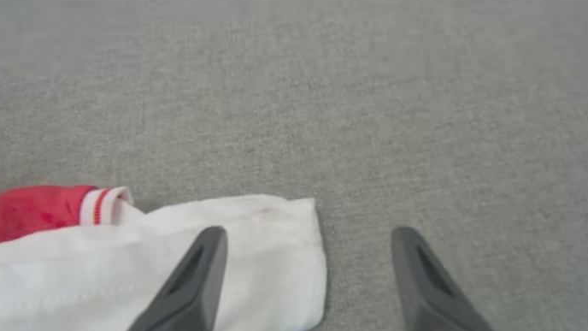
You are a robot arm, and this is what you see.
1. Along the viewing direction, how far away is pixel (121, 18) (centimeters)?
24.1 cm
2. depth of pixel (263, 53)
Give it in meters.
0.210 m
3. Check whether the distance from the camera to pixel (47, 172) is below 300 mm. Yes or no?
yes
